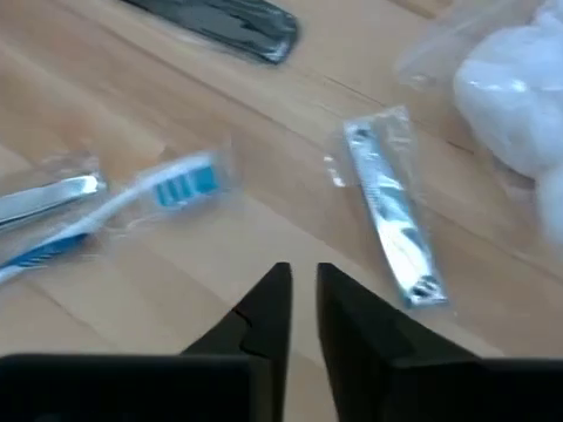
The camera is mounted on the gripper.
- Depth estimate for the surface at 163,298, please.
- 16 cm.
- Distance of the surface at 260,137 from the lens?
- 17 cm.
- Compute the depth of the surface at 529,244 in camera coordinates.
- 15 cm.
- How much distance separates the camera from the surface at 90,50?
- 19 cm.
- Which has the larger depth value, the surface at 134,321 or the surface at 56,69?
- The surface at 56,69.
